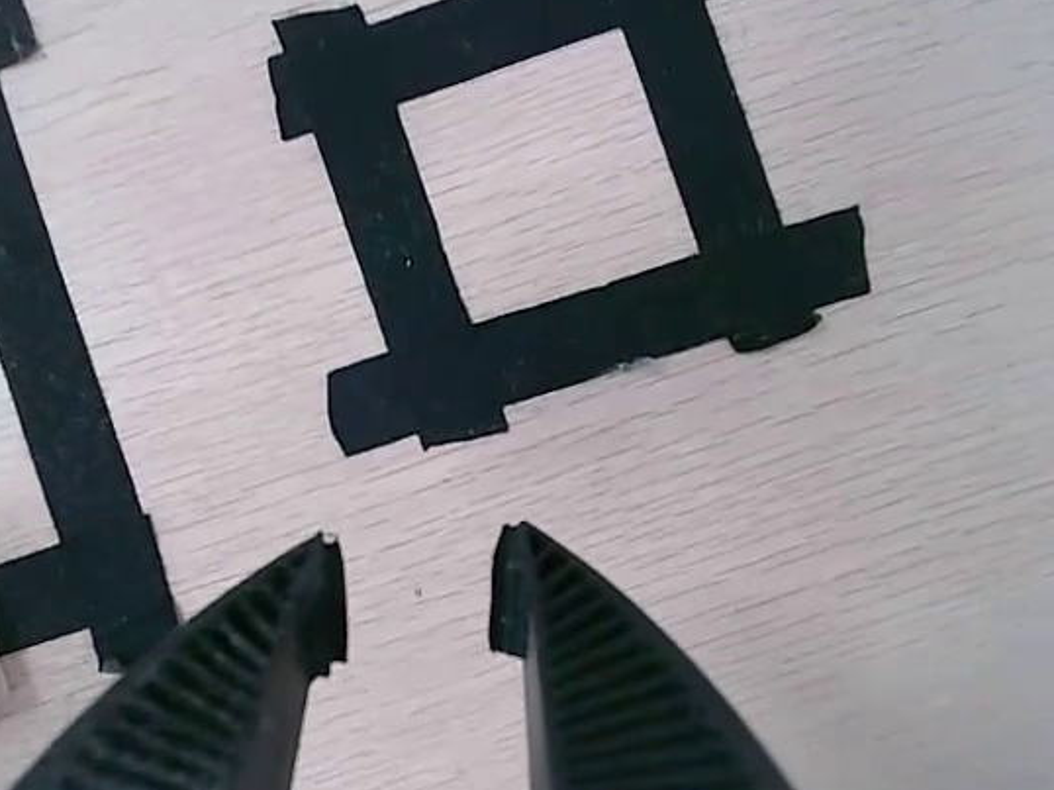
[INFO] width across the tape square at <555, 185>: 0.050 m
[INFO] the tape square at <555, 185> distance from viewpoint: 0.189 m
